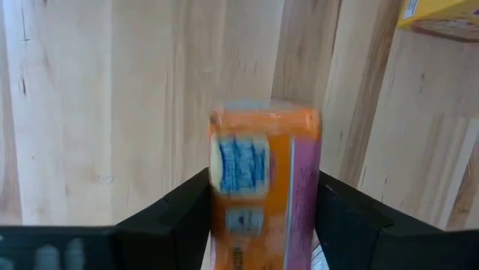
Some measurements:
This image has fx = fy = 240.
**Question:** is the yellow box at pixel (x=439, y=18) on the gripper's right side
(yes/no)
**Answer:** yes

**Question:** What is the distance that the fingertips are from the orange box at pixel (x=265, y=135)? I need it in inches.
**Answer:** 1.4 in.

**Question:** Does the TCP fall short of the yellow box at pixel (x=439, y=18) after 4 in along its heading? (yes/no)
**Answer:** no

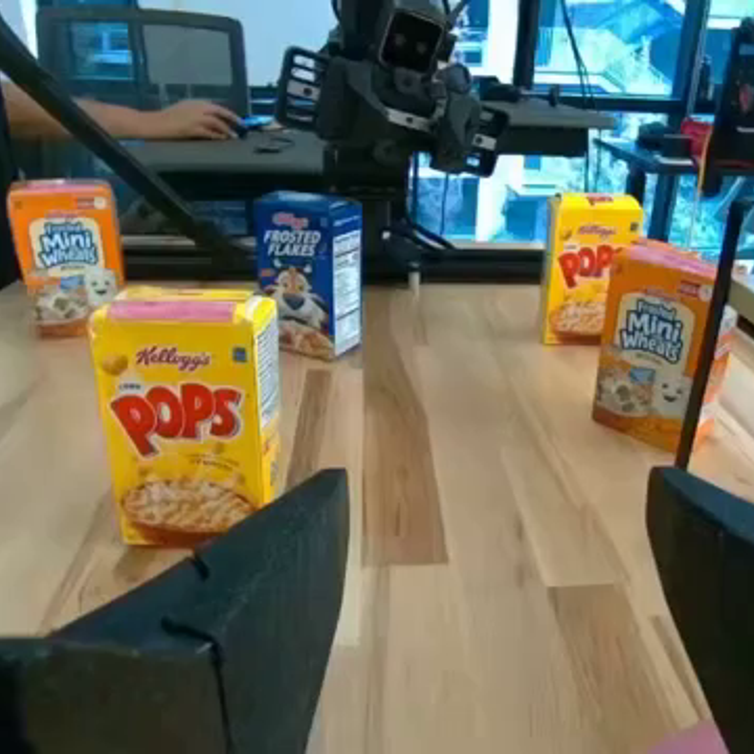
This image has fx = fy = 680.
**Question:** is the blue cereal box at pixel (x=306, y=223) on the gripper's right side
(yes/no)
**Answer:** no

**Question:** Does the TCP fall short of the blue cereal box at pixel (x=306, y=223) after 11 in along its heading? (yes/no)
**Answer:** yes

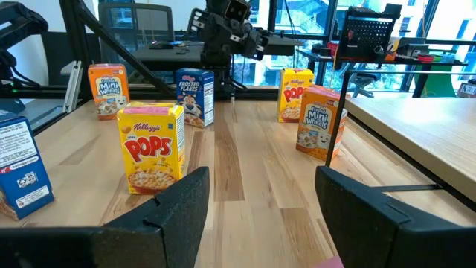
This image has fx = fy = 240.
**Question:** is the blue cereal box at pixel (x=25, y=185) on the gripper's right side
(yes/no)
**Answer:** no

**Question:** Does the TCP fall short of the blue cereal box at pixel (x=25, y=185) after 10 in along its heading? (yes/no)
**Answer:** no

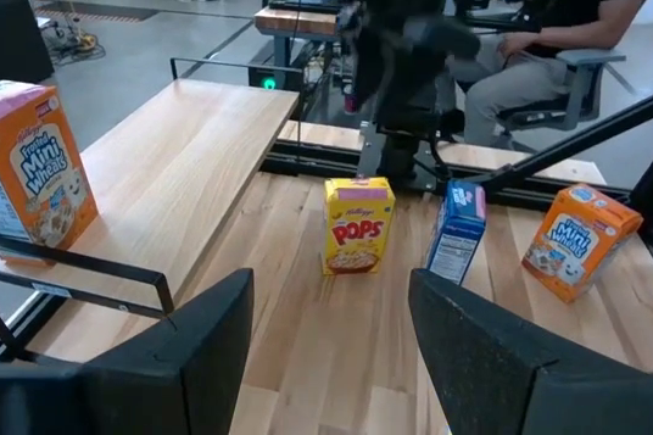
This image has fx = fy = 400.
**Question:** is the yellow cereal box at pixel (x=360, y=198) on the gripper's right side
(yes/no)
**Answer:** yes

**Question:** Does the TCP fall short of the yellow cereal box at pixel (x=360, y=198) after 9.3 in along its heading? (yes/no)
**Answer:** yes

